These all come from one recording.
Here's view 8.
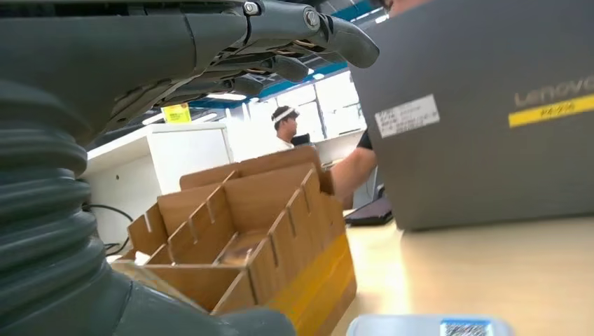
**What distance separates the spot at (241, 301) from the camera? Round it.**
about 15 cm

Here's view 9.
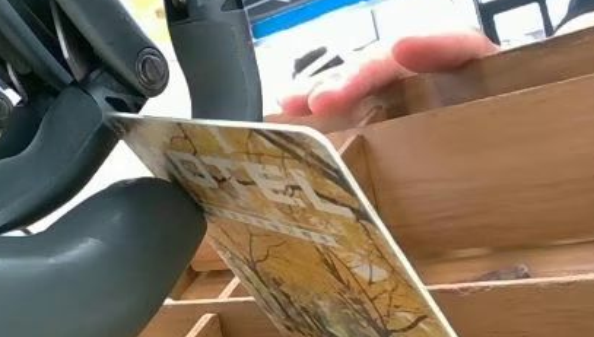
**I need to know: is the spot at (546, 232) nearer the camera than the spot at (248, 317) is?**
nope

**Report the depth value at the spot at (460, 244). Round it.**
about 23 cm

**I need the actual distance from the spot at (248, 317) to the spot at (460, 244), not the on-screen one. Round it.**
about 10 cm

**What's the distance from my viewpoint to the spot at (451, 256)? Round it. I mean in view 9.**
about 23 cm

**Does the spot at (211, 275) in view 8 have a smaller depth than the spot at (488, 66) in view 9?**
yep

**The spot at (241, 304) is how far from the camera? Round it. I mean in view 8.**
about 15 cm

